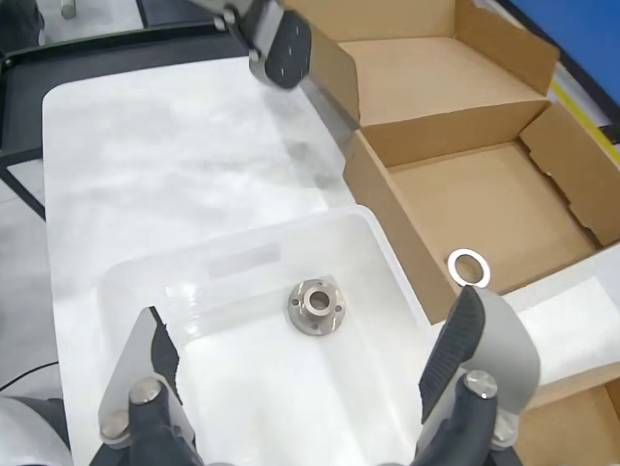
> width of the metal flanged hub located at (315, 307) (cm)?
5.6 cm.
> Find the distance between the metal flanged hub located at (315, 307) and the camera. Report lengths in cm.
28.5 cm.
